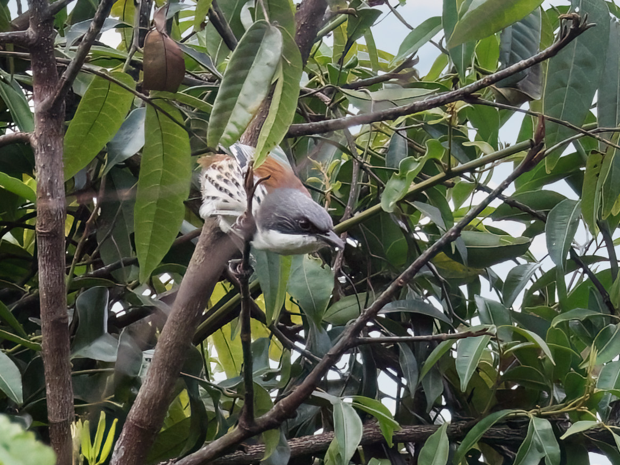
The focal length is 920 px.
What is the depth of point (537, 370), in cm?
51.1
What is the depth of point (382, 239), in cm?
55.1
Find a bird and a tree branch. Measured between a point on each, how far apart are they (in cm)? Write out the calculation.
Bird: pixel (270, 202), depth ≈ 52.8 cm
Tree branch: pixel (350, 330), depth ≈ 41.3 cm
Difference across the image ≈ 8.0 cm
Depth difference = 52.8 − 41.3 = 11.5 cm
Straight-line distance = √(difference across the image² + depth difference²) = √(8.0² + 11.5²) = 14.0 cm
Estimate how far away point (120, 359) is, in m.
0.465
